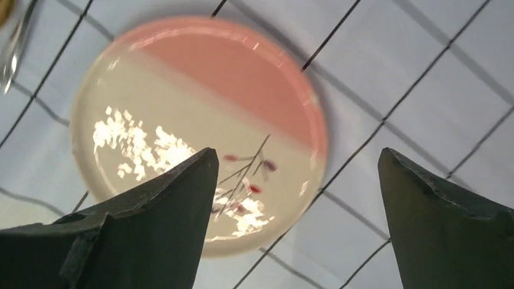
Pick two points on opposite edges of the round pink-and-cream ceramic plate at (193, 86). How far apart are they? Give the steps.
Actual size ≈ 21.5 cm
Edge pixels: (88, 70), (317, 189)
Size in the image = sqrt((317 - 88)^2 + (189 - 70)^2) = 258 px
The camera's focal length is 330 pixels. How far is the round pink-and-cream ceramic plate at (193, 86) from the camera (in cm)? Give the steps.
Depth = focal length * actual size / size in the image = 330 * 21.5 / 258 = 27.5 cm
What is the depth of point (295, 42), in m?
0.26
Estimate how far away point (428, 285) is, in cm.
9.2
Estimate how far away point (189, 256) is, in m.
0.11
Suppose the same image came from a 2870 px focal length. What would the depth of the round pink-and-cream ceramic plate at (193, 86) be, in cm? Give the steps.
Depth = focal length * actual size / size in the image = 2870 * 21.5 / 258 = 239.2 cm
